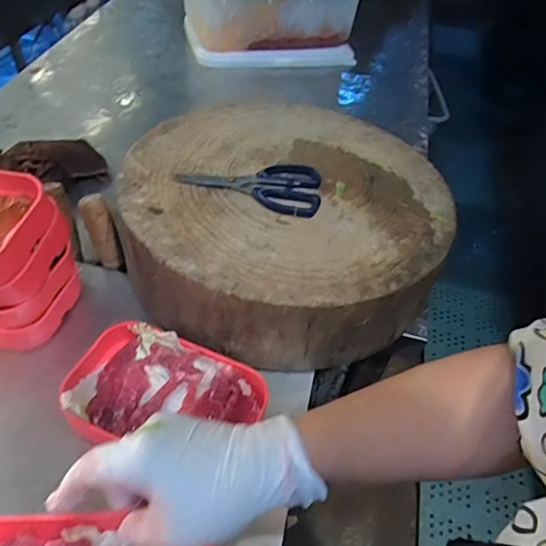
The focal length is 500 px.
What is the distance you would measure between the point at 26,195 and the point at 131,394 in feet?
0.749

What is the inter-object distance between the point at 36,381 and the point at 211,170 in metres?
0.313

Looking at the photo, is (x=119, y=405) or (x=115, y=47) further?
(x=115, y=47)

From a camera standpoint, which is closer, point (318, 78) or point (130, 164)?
point (130, 164)

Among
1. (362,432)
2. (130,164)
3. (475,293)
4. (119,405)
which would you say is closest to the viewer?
(362,432)

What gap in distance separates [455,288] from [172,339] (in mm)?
1449

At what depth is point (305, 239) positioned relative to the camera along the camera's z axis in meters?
0.548

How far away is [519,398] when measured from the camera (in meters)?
0.313

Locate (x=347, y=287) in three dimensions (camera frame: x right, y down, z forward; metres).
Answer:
(0.074, 0.015, 0.501)

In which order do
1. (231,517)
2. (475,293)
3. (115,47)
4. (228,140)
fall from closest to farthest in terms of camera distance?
(231,517) < (228,140) < (115,47) < (475,293)

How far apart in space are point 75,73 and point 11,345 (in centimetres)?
71.3

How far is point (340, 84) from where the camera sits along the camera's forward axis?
1110 mm

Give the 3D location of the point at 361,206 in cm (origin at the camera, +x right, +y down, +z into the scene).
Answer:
(10.7, -8.1, 60.5)

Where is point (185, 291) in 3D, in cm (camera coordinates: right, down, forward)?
(-8.9, 1.9, 51.0)

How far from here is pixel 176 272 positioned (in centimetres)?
49.5

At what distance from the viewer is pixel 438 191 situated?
25.31 inches

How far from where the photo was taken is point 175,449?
0.291 m

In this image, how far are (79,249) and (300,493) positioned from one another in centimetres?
48.0

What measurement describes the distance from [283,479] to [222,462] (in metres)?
0.037

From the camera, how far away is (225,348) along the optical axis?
21.41 inches

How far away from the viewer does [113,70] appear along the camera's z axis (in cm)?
104.9

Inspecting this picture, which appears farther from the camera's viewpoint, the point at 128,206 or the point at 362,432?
the point at 128,206

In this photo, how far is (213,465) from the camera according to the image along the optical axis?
29.1cm
